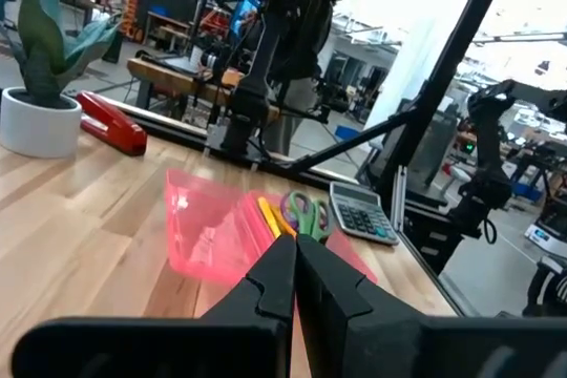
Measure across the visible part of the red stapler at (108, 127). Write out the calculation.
True span ~ 5.9 cm
Endpoints: (101, 138), (119, 111)
Span in the image = sqrt((119 - 101)**2 + (138 - 111)**2) = 32 px
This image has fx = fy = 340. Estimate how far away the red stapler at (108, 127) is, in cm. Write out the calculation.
Distance from the camera = focal length * true span / span in the image = 340 * 5.9 / 32 = 62.7 cm
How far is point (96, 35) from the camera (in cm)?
49.3
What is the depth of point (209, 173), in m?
0.65
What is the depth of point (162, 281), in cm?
34.7
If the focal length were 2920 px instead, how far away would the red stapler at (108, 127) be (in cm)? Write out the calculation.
Distance from the camera = focal length * true span / span in the image = 2920 * 5.9 / 32 = 538.4 cm
